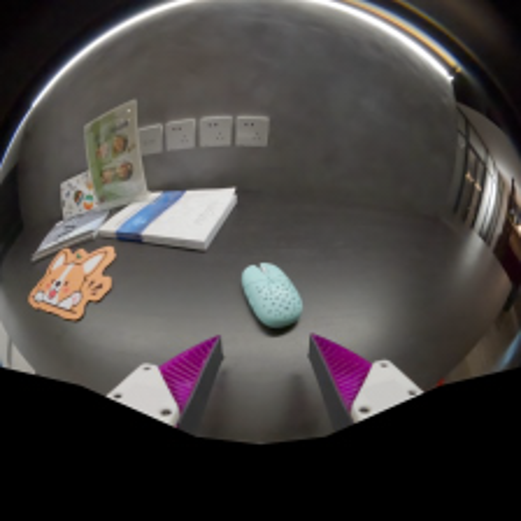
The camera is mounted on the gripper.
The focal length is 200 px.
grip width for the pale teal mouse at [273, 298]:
55 millimetres
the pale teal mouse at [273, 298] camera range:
234 millimetres
